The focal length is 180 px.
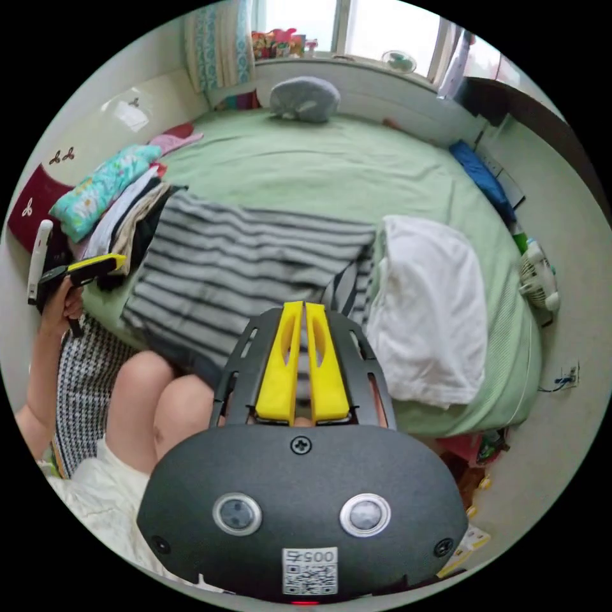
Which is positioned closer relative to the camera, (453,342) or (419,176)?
(453,342)

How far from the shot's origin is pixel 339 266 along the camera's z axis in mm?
314

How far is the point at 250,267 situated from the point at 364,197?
333mm

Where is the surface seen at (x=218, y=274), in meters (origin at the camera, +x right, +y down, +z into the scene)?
(-0.171, -0.066, 0.311)

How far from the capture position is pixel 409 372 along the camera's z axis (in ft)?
0.765

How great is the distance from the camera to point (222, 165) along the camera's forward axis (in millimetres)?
437

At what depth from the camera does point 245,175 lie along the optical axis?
1.343ft

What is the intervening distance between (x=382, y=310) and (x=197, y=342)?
316 millimetres

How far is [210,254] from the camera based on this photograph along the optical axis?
313 mm

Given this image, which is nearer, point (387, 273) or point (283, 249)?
point (387, 273)

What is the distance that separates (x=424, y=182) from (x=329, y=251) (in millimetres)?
517

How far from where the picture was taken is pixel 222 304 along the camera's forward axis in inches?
11.56

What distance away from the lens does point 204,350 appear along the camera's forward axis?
0.273m

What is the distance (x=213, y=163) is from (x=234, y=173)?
0.502ft

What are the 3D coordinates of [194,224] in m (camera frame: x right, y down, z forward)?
(-0.247, -0.184, 0.316)

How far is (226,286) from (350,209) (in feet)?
1.049

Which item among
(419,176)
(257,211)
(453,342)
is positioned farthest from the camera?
(419,176)

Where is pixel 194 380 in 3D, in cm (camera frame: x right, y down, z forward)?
(-20.3, 12.7, 26.3)

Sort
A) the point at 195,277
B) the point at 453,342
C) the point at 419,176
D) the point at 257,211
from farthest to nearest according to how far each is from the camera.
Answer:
the point at 419,176 > the point at 257,211 > the point at 195,277 > the point at 453,342

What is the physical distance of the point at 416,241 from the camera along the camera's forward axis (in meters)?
0.270

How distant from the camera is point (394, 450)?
0.135ft

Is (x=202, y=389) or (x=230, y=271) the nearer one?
(x=202, y=389)

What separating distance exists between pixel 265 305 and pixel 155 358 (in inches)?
9.97
